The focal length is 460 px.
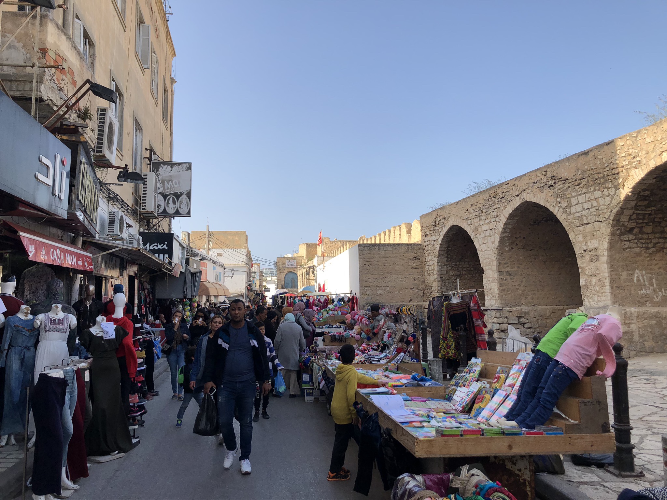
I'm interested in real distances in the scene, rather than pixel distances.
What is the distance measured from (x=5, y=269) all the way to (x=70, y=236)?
4.26 ft

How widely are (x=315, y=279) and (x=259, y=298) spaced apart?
8642 mm

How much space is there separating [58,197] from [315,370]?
479 centimetres

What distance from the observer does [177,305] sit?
18328mm

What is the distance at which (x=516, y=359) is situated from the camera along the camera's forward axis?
506cm

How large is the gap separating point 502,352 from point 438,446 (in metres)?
2.40

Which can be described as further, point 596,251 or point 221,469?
point 596,251

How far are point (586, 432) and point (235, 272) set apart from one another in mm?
48094

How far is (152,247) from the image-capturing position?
530 inches

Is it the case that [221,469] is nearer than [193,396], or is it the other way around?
[221,469]

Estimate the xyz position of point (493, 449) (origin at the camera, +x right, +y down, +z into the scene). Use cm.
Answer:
(121, 151, 344)

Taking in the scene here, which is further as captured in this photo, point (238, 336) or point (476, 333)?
point (476, 333)

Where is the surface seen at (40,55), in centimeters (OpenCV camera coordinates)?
(-450, -300, 700)

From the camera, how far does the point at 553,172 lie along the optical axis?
1243 cm

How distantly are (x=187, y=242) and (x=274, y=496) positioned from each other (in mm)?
33661

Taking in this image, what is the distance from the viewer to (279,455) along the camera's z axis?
4.88m

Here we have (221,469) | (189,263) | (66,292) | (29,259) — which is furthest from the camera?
(189,263)

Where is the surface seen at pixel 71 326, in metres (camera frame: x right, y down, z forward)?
(-2.89, 0.84, 5.04)

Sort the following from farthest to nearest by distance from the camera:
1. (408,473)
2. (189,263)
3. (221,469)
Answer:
(189,263), (221,469), (408,473)

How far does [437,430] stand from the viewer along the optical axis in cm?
352

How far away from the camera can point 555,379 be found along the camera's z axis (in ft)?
12.9

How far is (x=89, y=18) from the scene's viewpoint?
9625 mm

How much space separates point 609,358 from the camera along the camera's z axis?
390cm
